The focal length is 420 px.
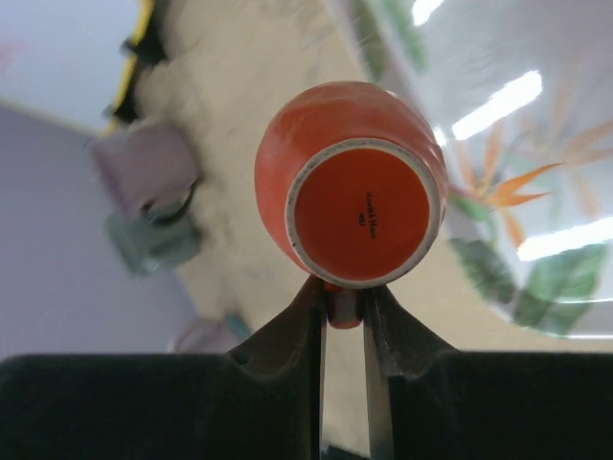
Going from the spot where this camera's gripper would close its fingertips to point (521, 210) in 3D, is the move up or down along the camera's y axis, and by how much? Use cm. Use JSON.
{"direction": "up", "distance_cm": 2.8}

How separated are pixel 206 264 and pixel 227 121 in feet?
0.876

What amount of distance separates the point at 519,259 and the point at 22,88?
565mm

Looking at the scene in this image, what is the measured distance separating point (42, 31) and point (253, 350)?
439 millimetres

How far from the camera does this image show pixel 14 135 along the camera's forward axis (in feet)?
2.308

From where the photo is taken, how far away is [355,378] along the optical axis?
420mm

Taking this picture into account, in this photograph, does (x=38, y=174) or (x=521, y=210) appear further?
(x=38, y=174)

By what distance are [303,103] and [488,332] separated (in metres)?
0.210

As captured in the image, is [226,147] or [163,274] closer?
[226,147]

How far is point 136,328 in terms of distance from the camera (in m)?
0.719

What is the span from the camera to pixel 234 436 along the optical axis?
4.0 centimetres

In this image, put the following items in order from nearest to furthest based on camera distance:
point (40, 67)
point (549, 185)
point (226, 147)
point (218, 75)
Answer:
point (549, 185) < point (218, 75) < point (226, 147) < point (40, 67)

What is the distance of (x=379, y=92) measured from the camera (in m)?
0.115

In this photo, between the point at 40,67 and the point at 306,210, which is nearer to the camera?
the point at 306,210

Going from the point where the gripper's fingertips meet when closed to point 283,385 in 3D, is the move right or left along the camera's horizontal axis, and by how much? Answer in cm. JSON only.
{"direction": "left", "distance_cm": 1.7}

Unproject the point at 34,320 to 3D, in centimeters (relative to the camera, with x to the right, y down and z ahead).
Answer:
(-40.4, 13.6, 65.9)

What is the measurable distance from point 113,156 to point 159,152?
4.3 centimetres

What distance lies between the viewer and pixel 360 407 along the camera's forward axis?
442 millimetres

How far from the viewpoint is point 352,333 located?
38.7 centimetres

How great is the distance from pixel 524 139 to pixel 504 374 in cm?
18.4

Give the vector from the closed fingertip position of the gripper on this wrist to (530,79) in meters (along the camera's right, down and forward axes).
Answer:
(0.083, -0.083, 0.023)

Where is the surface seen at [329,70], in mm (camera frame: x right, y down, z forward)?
(15, -102, 268)

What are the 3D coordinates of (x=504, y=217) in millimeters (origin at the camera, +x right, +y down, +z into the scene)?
(105, -7, 210)

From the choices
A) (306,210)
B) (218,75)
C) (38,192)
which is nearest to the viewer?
(306,210)

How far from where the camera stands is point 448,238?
226mm

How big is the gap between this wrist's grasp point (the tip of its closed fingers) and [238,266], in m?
0.384

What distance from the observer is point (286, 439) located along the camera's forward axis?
0.060 metres
